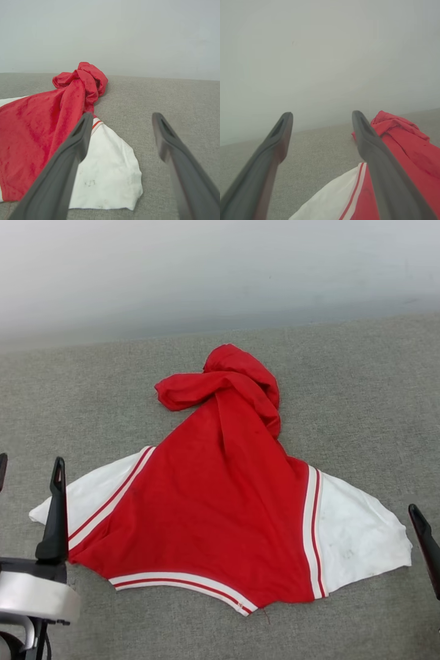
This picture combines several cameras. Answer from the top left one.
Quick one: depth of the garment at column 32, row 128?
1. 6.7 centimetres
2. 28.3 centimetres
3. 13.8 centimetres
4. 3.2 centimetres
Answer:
2
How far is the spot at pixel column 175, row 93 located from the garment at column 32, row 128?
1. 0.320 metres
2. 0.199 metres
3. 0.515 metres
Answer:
1
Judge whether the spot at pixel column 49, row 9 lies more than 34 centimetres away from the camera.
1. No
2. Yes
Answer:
2
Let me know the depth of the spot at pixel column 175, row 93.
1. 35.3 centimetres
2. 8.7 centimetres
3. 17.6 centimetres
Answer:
1
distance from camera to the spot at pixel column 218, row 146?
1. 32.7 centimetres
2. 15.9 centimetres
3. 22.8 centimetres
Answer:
3
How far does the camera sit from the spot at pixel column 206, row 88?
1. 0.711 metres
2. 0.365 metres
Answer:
2
